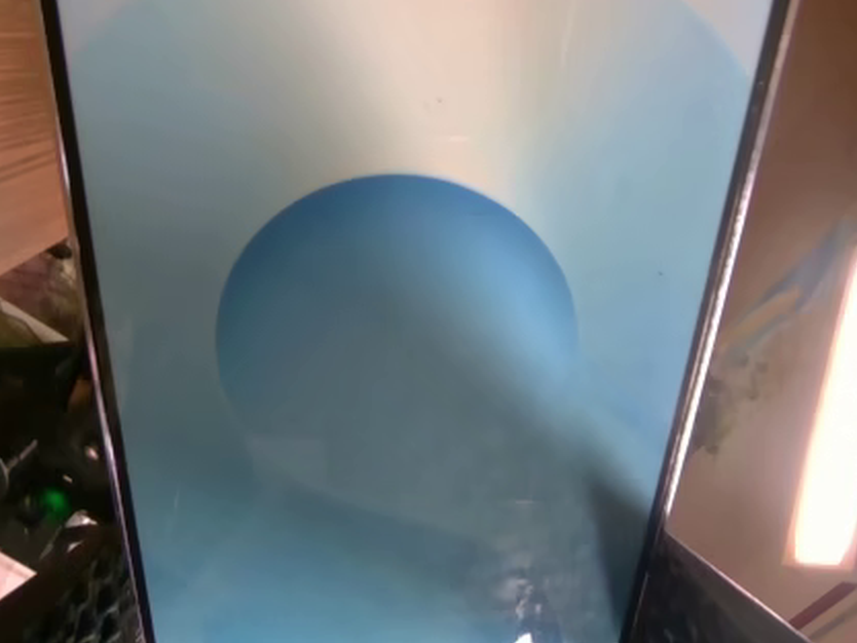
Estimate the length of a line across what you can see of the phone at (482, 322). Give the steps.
True size ~ 6.9 cm
Edge pixels: (89, 322), (712, 322)
Size in the image = 712 - 89 = 623 px
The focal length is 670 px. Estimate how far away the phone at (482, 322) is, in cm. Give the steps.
Depth = focal length * true size / size in the image = 670 * 6.9 / 623 = 7.4 cm
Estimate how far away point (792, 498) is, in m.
1.82
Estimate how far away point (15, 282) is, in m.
2.31
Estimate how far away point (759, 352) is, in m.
2.39
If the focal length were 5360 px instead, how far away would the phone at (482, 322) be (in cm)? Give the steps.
Depth = focal length * true size / size in the image = 5360 * 6.9 / 623 = 59.4 cm
